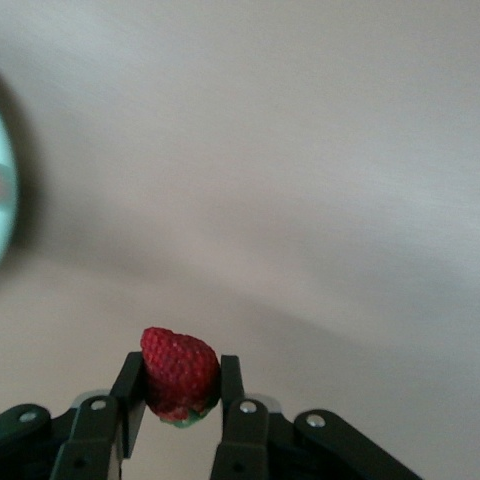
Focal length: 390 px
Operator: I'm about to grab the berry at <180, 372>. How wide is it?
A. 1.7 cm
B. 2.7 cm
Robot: B
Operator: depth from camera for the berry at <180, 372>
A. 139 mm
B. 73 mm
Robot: A
